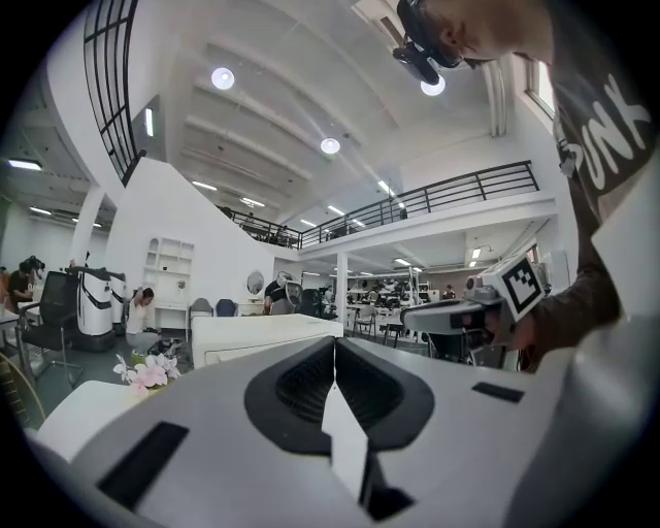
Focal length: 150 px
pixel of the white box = (x=259, y=335)
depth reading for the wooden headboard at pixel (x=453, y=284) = not visible
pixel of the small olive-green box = no small olive-green box visible
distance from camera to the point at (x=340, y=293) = 4.6 m
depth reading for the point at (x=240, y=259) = 3.6 m
